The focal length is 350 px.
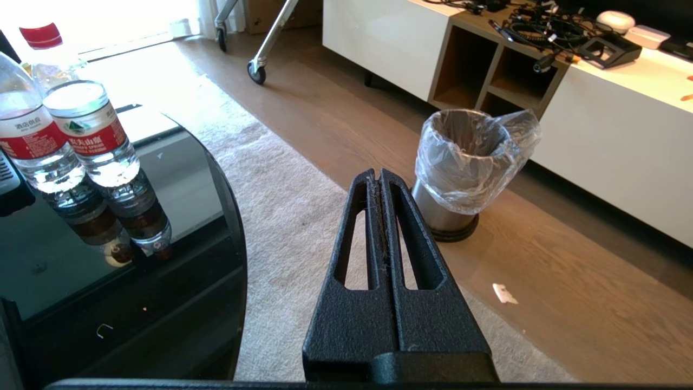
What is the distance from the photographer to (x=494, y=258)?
3.179 feet

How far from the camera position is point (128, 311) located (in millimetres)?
358

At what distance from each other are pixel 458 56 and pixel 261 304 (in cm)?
101.8

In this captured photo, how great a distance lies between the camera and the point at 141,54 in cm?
163.4

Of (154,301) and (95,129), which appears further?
(95,129)

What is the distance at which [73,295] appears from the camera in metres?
0.367

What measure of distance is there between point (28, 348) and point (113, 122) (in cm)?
25.3

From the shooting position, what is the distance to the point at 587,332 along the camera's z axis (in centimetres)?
83.8

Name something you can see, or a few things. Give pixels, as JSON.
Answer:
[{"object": "black glass worktop", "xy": [109, 260]}, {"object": "water bottles", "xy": [92, 136]}]

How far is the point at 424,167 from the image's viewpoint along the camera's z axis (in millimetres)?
883

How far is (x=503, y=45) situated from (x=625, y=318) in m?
0.782

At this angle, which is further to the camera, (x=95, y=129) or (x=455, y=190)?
(x=455, y=190)

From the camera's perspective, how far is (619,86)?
831 mm

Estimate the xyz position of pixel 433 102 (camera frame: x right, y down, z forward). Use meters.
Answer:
(0.325, -0.364, 1.280)

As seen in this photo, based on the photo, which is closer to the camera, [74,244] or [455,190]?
[74,244]

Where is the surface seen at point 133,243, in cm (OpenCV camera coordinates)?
(-24.9, 4.8, 41.7)

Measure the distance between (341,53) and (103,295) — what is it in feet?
4.555

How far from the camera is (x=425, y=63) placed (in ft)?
3.994
